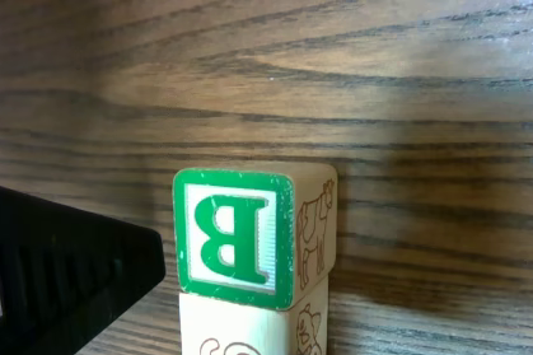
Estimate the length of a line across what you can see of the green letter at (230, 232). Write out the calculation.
Physical size ~ 1.8 cm
Endpoints: (230, 196), (230, 276)
Size in pixels = 276 - 196 = 80 px
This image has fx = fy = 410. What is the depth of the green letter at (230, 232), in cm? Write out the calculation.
Depth = focal length * physical size / size in pixels = 410 * 1.8 / 80 = 9.2 cm
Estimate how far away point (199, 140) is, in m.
0.123
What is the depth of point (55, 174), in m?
0.146
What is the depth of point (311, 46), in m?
0.106
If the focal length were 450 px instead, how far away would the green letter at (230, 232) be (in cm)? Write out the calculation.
Depth = focal length * physical size / size in pixels = 450 * 1.8 / 80 = 10.1 cm
